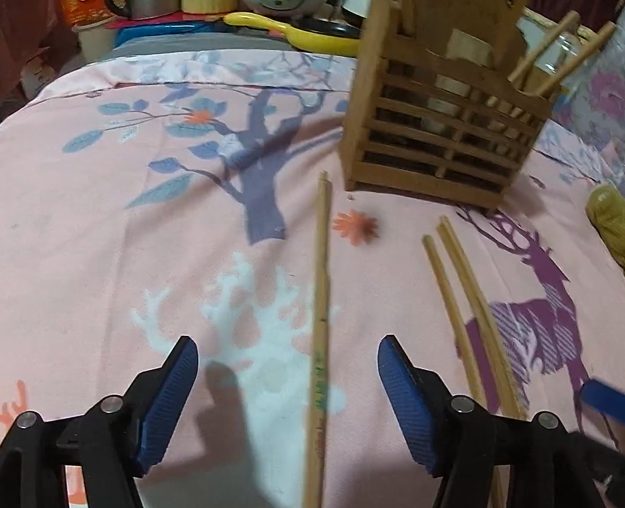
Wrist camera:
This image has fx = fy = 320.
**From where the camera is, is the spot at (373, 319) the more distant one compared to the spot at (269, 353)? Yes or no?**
yes

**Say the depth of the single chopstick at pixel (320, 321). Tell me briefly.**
156 mm from the camera.

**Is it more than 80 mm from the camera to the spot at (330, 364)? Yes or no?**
yes

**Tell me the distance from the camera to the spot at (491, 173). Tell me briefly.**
Estimated at 220 mm.

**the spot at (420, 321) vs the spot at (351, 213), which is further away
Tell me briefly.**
Farther: the spot at (351, 213)

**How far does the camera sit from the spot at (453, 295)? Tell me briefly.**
Approximately 181 mm.

